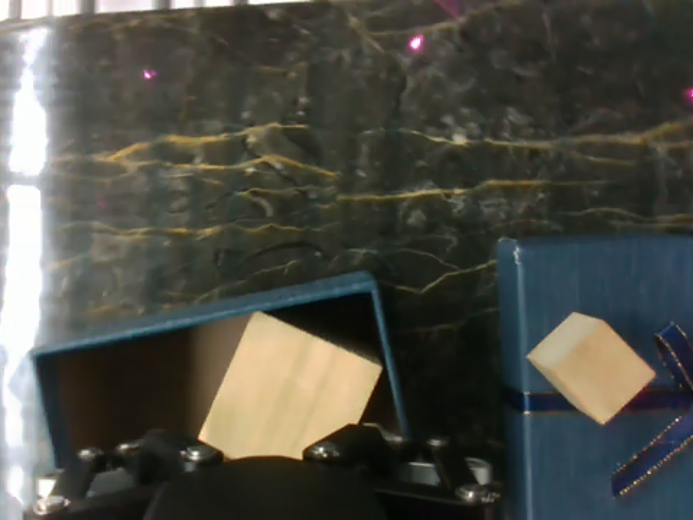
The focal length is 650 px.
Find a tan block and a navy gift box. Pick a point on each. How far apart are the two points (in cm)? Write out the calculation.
Tan block: pixel (585, 360), depth ≈ 25.4 cm
Navy gift box: pixel (130, 380), depth ≈ 33.3 cm
Gap across the image ≈ 19.5 cm
Depth gap = 33.3 - 25.4 = 7.9 cm
Distance = √(gap across the image² + depth gap²) = √(19.5² + 7.9²) = 21.0 cm
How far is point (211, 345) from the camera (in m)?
0.33
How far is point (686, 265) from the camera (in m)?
0.28
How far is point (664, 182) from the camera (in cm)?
30.7
